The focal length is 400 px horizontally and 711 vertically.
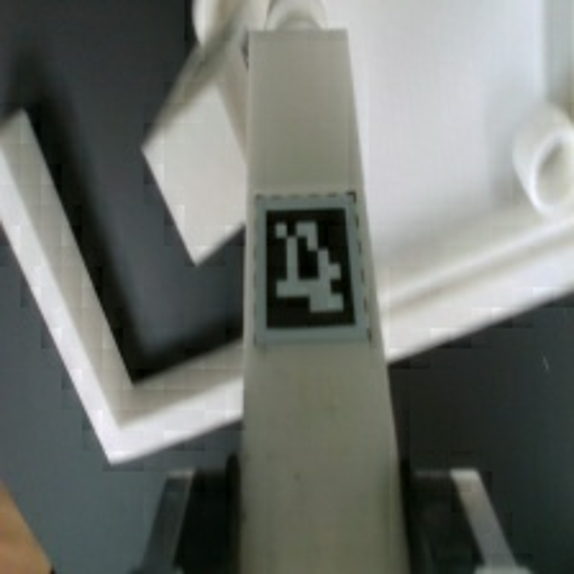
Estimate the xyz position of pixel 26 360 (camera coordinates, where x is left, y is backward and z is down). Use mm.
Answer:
(229, -353, 38)

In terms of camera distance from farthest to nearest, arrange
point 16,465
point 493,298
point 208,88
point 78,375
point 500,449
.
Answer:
point 16,465 > point 500,449 > point 78,375 > point 493,298 > point 208,88

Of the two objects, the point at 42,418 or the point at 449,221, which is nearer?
the point at 449,221

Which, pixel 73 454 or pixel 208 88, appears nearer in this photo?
pixel 208 88

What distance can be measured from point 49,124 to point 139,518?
236mm

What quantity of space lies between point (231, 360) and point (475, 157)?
0.646 feet

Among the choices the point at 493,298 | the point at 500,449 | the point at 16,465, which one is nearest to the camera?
the point at 493,298

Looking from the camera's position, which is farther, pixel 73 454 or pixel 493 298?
pixel 73 454

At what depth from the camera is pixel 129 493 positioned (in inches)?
15.78

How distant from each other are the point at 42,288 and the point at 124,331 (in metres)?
0.064

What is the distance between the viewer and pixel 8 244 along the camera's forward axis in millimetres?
317

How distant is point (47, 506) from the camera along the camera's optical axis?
1.354ft

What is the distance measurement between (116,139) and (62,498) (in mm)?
241

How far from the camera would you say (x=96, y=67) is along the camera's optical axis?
27.0 cm

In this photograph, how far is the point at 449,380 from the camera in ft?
1.107

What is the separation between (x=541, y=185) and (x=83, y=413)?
0.380 metres

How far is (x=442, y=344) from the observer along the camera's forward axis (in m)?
0.326

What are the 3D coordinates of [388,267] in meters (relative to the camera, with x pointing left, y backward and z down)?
(-0.069, -0.289, -0.006)

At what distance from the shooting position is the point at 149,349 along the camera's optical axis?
0.343 metres

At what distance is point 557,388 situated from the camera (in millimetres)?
334

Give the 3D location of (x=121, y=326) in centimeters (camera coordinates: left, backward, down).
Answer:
(14.1, -33.7, 2.1)

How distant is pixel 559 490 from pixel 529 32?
0.828 ft

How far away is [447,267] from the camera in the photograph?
0.890 ft
